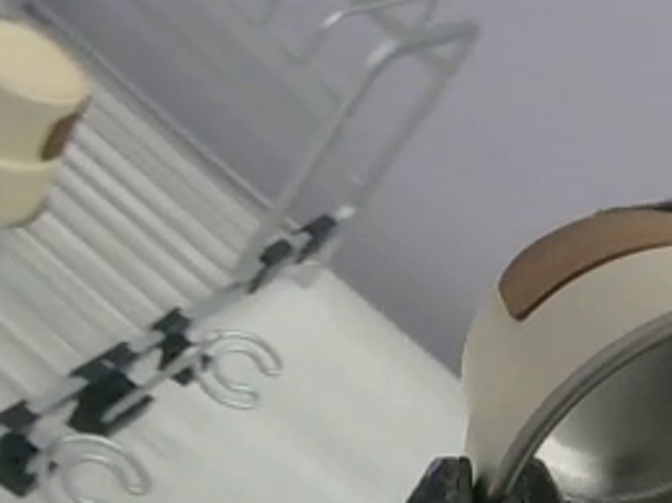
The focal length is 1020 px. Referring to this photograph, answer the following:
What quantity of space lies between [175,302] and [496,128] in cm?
27.3

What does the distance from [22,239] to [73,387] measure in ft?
0.619

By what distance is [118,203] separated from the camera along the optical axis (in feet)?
2.357

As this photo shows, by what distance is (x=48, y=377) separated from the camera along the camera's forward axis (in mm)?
569

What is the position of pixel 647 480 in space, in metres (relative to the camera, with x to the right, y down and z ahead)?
(0.059, 0.044, 0.184)

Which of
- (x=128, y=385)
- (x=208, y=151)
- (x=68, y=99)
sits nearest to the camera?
(x=128, y=385)

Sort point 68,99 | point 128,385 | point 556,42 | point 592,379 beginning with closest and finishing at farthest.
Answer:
point 592,379
point 128,385
point 68,99
point 556,42

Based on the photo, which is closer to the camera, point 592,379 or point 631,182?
point 592,379

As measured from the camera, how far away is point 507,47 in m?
0.745

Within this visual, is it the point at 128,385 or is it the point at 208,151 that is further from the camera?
the point at 208,151

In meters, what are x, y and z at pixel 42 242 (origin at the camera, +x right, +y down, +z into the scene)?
(-0.175, -0.004, 0.647)

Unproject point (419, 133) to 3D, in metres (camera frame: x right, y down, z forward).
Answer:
(0.066, -0.090, 0.792)

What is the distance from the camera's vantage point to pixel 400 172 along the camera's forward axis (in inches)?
31.87

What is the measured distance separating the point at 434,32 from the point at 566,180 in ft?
0.714

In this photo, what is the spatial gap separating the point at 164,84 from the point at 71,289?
27.9cm

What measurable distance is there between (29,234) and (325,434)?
217 mm

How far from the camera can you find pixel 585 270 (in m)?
0.158

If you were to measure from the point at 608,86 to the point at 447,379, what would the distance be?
9.77 inches

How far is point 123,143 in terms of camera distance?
779 millimetres

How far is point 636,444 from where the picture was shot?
0.186m

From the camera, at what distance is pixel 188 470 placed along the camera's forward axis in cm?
56.7

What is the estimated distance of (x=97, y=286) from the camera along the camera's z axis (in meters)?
0.644

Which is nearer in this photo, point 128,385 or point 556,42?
point 128,385
